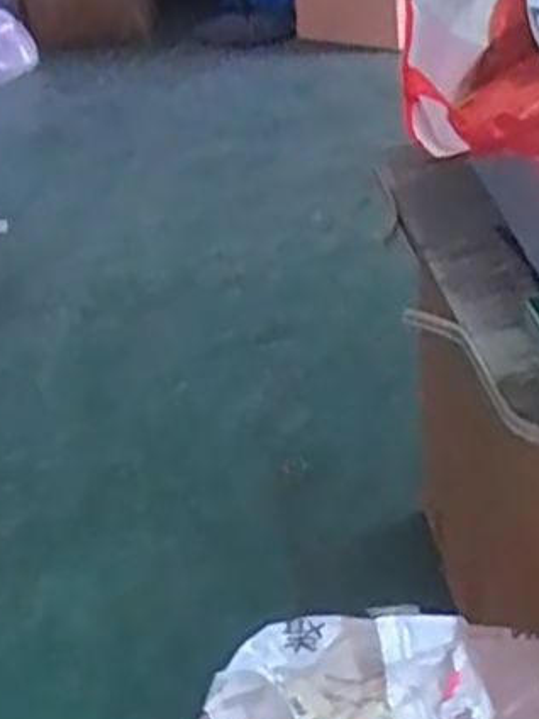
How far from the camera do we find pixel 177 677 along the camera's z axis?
5.042 feet

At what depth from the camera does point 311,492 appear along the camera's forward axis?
2.123 m

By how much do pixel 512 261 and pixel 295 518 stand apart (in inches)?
40.36

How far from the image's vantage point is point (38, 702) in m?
1.624

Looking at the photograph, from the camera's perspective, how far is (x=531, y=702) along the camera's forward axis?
0.867 metres

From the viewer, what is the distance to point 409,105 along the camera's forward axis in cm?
81.9

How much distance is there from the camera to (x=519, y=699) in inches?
34.01

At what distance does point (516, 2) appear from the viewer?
0.896 meters

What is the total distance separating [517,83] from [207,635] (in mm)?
1008

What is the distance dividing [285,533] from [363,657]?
91.0 centimetres

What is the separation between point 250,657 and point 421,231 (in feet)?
1.580

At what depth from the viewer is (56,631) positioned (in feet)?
5.690

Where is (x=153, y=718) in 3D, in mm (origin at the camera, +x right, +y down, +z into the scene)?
(-160, 497, 1471)

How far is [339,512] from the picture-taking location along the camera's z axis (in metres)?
2.085

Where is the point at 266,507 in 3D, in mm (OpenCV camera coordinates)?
(-3, 283, 2020)

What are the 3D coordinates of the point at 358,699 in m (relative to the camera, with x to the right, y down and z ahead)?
(0.079, 0.304, 0.932)
